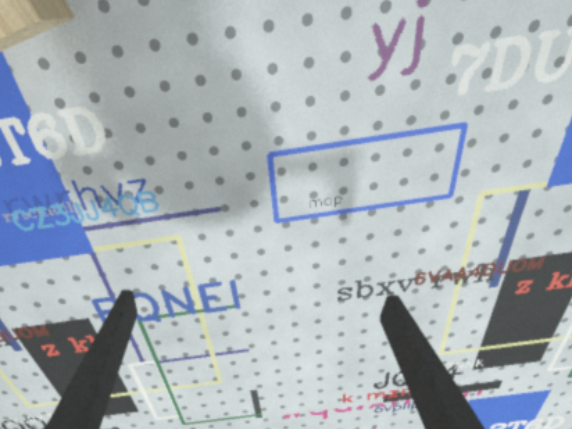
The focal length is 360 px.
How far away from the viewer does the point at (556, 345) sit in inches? Roughly 10.9 in.
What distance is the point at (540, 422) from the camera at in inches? It's roughly 13.1 in from the lens.
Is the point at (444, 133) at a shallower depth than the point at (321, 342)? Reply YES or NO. YES
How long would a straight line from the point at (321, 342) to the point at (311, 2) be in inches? Roughly 7.7 in.
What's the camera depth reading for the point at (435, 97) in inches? It's 6.9 in away.
